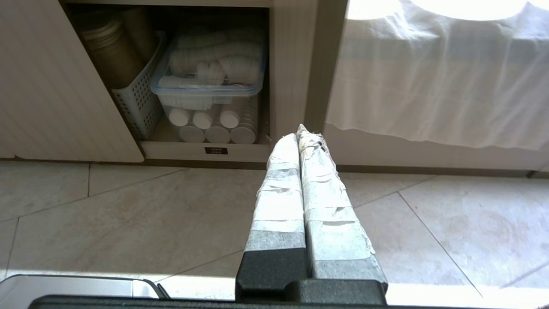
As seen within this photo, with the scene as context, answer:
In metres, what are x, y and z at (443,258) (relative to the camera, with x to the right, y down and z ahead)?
(0.459, 0.280, 0.748)

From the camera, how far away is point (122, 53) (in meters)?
0.765

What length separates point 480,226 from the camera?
810 millimetres

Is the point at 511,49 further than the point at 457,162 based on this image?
No

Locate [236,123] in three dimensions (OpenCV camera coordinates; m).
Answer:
(-0.113, -0.094, 0.815)

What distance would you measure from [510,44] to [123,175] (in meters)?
1.090

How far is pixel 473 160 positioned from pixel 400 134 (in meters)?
0.296

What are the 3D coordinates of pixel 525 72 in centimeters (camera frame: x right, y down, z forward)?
(55.7, -18.5, 61.1)

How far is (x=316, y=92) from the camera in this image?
0.665 metres

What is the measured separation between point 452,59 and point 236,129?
0.571 m

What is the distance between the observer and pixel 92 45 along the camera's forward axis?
0.705m

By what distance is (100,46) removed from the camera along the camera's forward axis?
714mm

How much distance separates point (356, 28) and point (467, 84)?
0.301 meters

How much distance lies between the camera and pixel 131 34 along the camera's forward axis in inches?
31.94

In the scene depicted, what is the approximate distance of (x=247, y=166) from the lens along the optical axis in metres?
0.918

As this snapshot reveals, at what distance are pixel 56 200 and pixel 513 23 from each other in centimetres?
128.2

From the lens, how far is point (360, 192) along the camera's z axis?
882 mm

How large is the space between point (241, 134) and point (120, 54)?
0.397 metres

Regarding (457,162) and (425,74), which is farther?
(457,162)

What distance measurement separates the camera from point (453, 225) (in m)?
0.811

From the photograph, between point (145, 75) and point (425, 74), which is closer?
point (425, 74)
